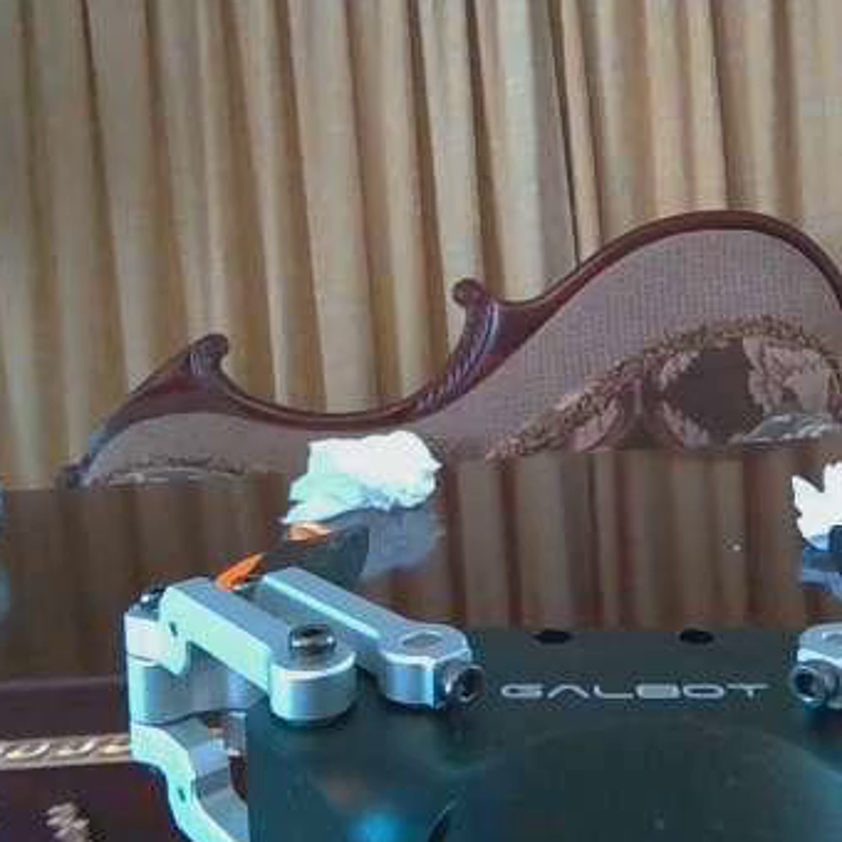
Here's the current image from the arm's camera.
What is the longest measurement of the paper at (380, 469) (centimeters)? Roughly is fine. 10 cm.
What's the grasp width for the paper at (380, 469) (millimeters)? Somewhere near 50 mm.
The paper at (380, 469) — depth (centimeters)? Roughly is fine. Roughly 70 cm.
